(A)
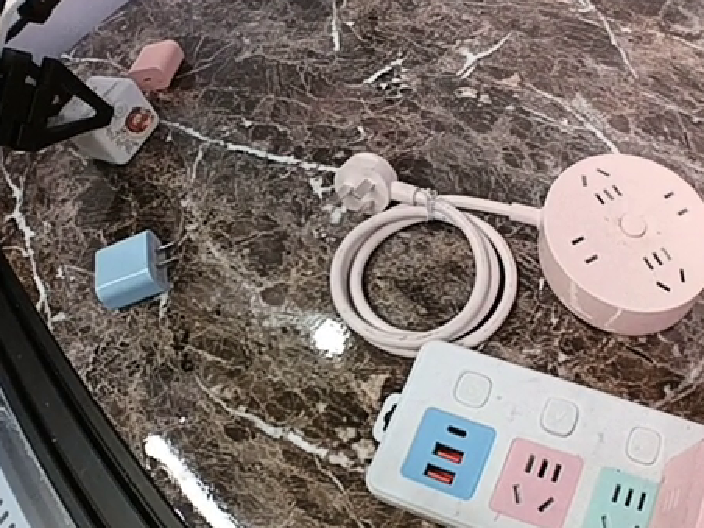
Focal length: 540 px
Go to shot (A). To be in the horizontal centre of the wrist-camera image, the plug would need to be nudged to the right.
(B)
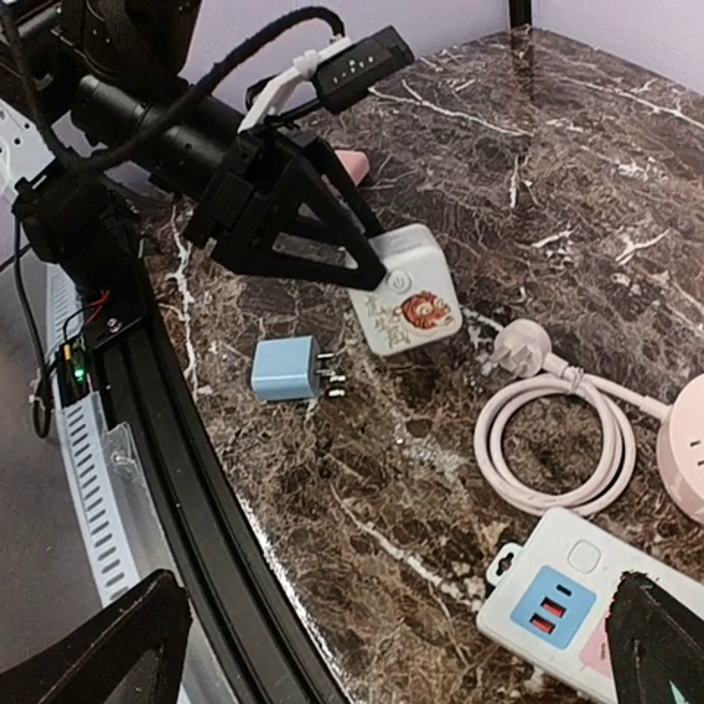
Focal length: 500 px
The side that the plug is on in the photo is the right.
